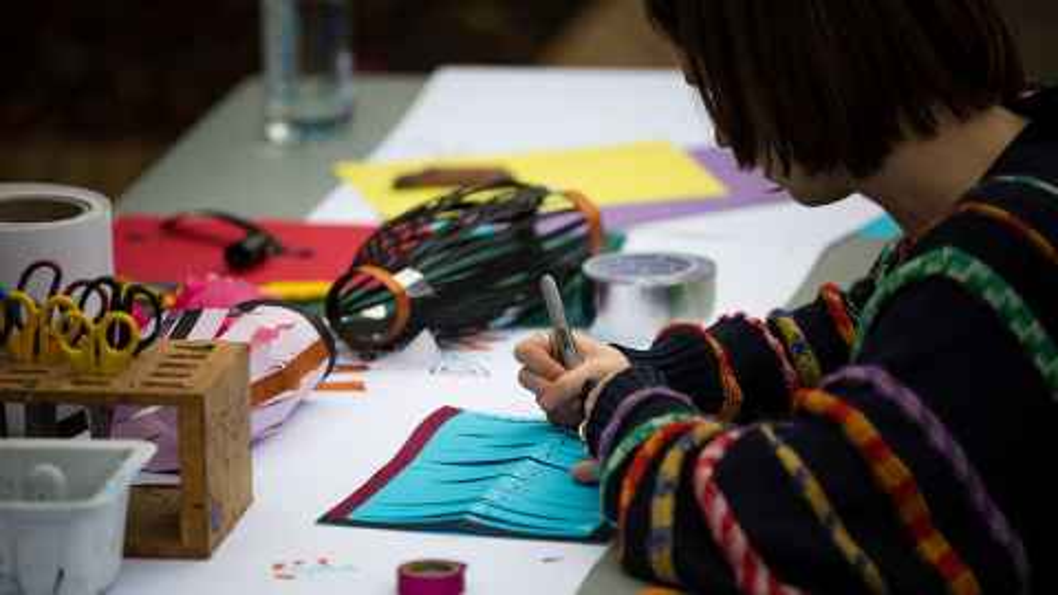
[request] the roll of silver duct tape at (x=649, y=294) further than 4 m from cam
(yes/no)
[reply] no
